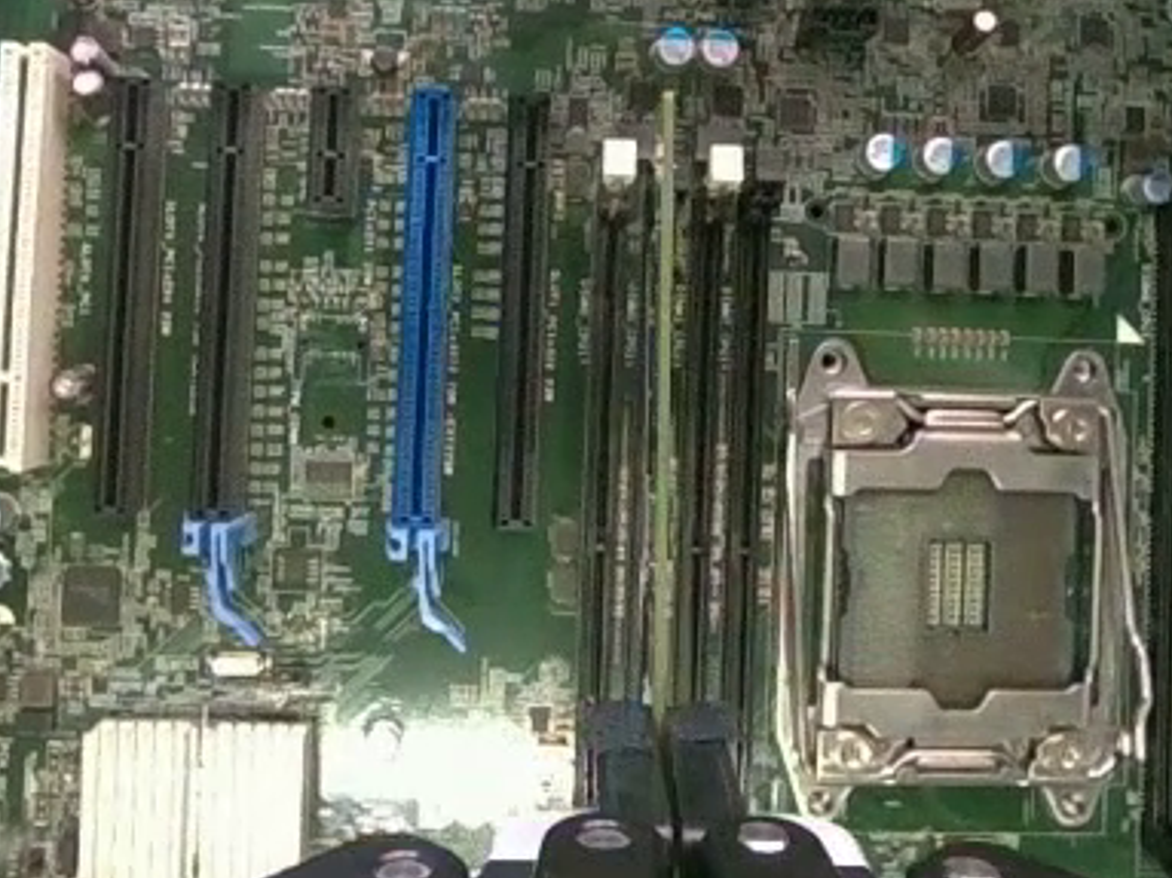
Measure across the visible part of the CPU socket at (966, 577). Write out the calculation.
Physical size ≈ 8.3 cm
Edges: (956, 782), (975, 394)
Size in pixels = sqrt((975 - 956)^2 + (782 - 394)^2) = 388 px
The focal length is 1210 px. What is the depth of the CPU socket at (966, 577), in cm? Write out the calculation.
Depth = focal length * physical size / size in pixels = 1210 * 8.3 / 388 = 25.9 cm
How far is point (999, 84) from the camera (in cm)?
26.6
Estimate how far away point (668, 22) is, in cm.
26.3
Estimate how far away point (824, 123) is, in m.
0.264
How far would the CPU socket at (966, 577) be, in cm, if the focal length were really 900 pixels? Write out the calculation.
Depth = focal length * physical size / size in pixels = 900 * 8.3 / 388 = 19.3 cm
